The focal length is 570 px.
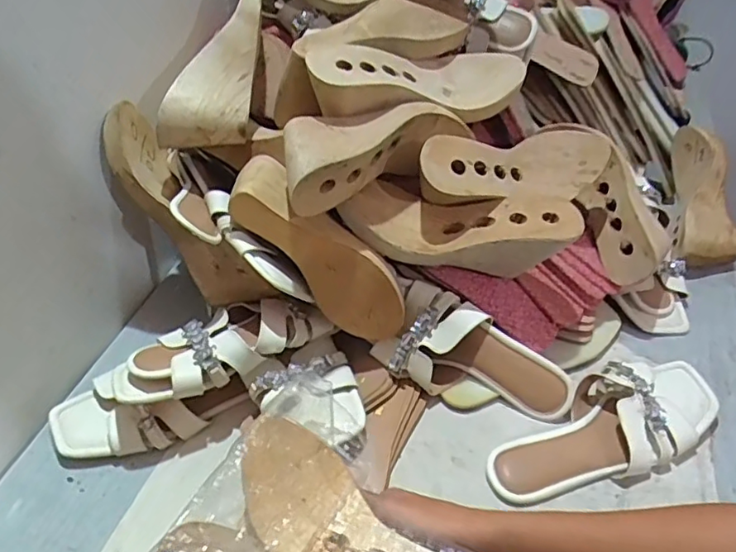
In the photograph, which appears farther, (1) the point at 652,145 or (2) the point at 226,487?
(1) the point at 652,145

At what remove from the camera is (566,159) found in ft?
2.006

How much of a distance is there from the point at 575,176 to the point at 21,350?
57.3cm

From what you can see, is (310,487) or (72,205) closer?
(310,487)

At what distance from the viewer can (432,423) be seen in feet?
1.881

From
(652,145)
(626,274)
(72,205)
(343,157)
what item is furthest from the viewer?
(652,145)

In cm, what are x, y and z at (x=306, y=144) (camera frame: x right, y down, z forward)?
(-5.2, -11.1, 48.1)

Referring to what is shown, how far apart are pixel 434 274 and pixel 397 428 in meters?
0.161

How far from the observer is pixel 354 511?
416 millimetres

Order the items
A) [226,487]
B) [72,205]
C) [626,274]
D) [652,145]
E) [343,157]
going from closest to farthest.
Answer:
[226,487] → [343,157] → [72,205] → [626,274] → [652,145]

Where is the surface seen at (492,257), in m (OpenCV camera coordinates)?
(0.123, -0.018, 0.564)

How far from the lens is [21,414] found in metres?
0.543

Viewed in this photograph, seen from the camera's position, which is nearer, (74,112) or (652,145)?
(74,112)

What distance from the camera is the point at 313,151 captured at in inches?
18.63

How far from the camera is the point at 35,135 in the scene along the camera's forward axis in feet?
1.576

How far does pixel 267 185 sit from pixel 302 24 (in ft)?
0.676

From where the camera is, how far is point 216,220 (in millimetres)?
560

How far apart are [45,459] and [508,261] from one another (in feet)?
1.587

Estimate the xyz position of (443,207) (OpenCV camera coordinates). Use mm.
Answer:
(76, -69, 572)

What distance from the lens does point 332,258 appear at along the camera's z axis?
1.758ft

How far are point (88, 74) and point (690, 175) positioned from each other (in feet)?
2.463

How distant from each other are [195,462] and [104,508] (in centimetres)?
8.5

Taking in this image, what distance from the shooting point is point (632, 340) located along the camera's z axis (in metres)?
0.646
